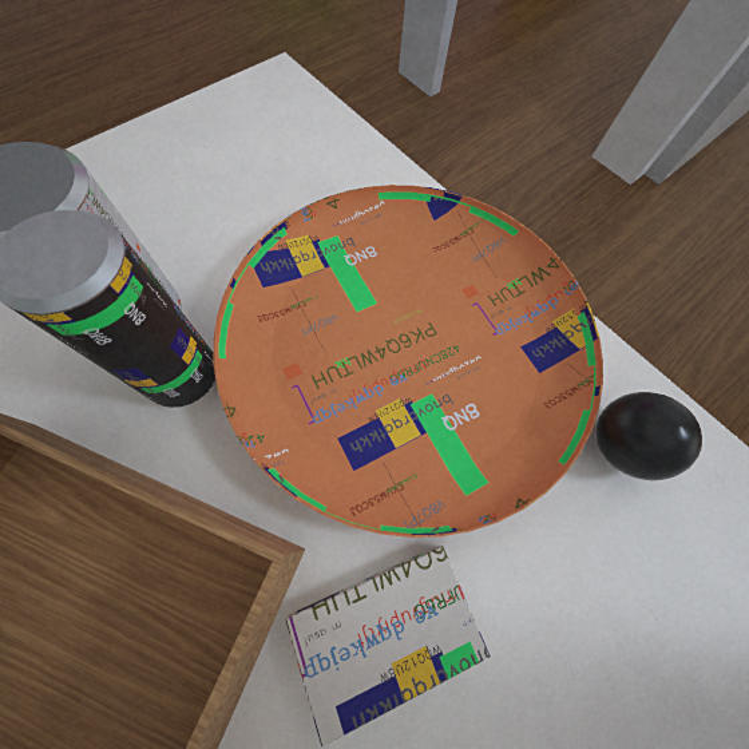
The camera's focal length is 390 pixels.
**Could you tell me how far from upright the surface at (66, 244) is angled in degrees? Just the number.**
90

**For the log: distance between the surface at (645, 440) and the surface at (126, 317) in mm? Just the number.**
286

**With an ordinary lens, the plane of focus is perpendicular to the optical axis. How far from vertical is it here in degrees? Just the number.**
68

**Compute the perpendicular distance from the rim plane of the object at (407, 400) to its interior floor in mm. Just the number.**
23

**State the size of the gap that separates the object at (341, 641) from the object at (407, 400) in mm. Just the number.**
10

